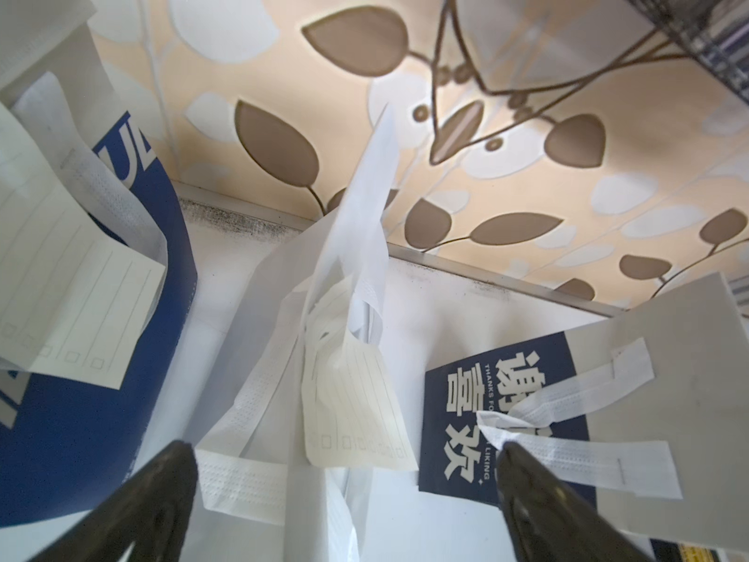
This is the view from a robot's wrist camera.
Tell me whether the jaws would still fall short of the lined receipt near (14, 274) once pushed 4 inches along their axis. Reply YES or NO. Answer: NO
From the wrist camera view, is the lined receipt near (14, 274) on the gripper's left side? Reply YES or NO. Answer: YES
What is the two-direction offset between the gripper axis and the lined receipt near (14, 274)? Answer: 5.0 inches left, 1.4 inches up
